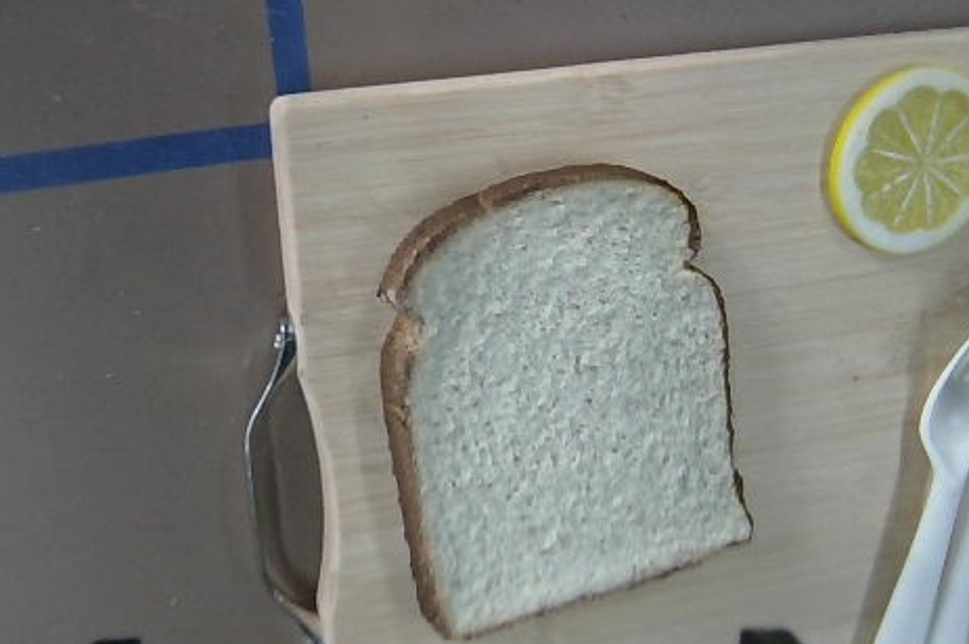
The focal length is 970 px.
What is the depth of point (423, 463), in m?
0.283
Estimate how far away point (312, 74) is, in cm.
27.2
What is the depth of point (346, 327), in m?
0.280
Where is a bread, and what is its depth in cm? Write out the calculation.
Pixel: (555, 362)
Opposite edges: (388, 424), (726, 365)
Apparent size = √((726 - 388)² + (424 - 365)²) = 343 px
True size ≈ 10.4 cm
Distance = focal length × true size / apparent size = 970 × 10.4 / 343 = 29.4 cm
